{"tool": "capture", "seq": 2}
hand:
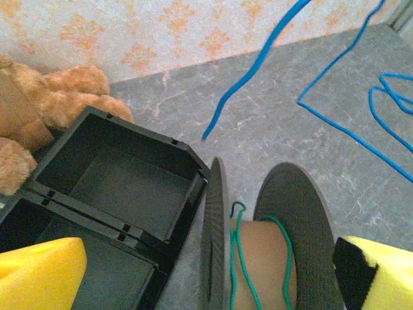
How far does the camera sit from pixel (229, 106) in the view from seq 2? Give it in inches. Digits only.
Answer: 17.5
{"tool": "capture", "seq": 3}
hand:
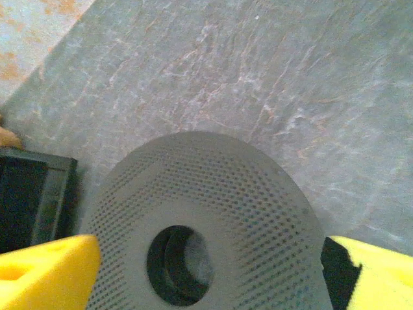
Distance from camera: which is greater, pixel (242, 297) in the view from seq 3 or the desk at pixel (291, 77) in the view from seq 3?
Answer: desk at pixel (291, 77) in the view from seq 3
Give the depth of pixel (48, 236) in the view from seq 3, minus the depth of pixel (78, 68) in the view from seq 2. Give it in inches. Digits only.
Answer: -3.8
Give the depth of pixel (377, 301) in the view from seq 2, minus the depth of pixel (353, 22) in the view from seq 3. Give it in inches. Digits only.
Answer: -6.9
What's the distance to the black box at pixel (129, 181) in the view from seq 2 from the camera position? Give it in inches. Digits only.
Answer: 14.2
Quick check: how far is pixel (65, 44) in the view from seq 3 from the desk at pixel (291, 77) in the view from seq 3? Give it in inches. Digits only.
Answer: 14.2
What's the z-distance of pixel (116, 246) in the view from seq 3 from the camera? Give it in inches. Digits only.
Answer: 8.0
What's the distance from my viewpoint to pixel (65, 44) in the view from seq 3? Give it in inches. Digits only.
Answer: 16.0
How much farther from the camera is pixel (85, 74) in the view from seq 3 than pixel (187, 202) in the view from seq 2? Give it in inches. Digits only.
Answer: 2.2
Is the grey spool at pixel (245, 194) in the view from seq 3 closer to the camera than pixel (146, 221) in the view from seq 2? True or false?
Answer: true
